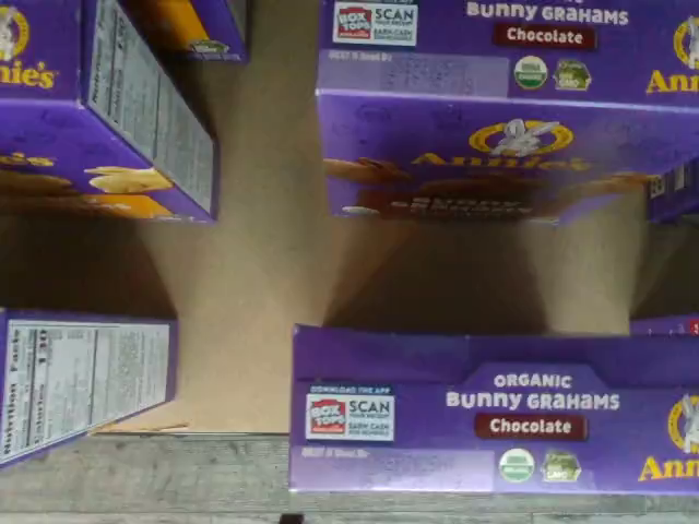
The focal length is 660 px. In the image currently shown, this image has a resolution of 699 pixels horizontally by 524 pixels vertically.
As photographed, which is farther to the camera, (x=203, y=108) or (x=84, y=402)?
(x=203, y=108)

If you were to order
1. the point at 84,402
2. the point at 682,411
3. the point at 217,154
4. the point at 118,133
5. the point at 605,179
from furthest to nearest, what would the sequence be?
the point at 217,154 > the point at 605,179 > the point at 84,402 > the point at 118,133 > the point at 682,411

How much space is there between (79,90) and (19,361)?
83mm

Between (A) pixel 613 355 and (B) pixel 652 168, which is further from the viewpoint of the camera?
(B) pixel 652 168

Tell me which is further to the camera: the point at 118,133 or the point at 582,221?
the point at 582,221

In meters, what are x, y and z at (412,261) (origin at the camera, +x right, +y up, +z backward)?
(0.032, 0.008, -0.393)

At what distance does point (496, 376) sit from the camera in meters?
0.184

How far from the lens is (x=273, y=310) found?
0.388 metres

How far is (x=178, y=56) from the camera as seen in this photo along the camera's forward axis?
0.388m

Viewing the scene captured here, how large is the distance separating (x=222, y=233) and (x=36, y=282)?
0.363 ft

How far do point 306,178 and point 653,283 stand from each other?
21.8 centimetres

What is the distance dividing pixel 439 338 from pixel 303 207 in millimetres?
219

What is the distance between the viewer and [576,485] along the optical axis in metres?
0.184

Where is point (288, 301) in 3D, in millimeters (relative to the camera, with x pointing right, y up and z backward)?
(-41, -16, -389)

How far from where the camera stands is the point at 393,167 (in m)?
0.271

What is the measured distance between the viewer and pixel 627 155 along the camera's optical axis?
9.51 inches

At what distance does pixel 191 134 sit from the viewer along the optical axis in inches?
12.82

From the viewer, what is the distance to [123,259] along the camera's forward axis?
387mm

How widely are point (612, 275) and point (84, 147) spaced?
0.987 ft

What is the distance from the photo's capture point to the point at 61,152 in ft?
0.789

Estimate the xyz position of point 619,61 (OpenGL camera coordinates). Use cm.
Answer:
(7.7, 6.3, -19.6)

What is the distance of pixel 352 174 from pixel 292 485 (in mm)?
145

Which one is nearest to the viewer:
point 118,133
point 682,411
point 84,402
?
point 682,411
